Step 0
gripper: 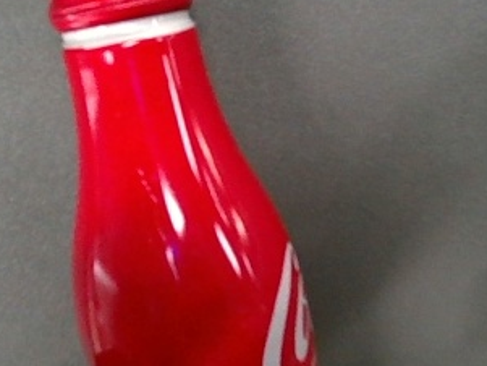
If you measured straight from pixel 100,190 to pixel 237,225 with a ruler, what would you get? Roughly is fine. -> 1 in
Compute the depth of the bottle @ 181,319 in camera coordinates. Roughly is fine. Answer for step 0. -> 5 in
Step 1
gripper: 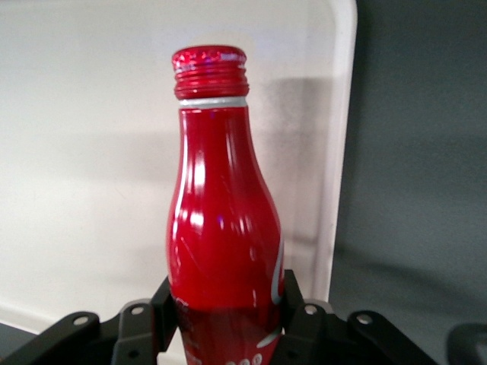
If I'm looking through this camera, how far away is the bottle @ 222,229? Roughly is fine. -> 4 in
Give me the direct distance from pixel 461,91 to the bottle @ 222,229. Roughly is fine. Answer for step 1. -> 5 in
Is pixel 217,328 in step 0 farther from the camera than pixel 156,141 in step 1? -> no
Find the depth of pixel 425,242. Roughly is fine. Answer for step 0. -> 6 in
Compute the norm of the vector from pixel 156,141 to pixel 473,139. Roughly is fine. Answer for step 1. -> 7 in
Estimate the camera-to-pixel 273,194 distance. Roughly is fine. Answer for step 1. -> 7 in
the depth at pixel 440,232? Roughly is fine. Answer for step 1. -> 6 in
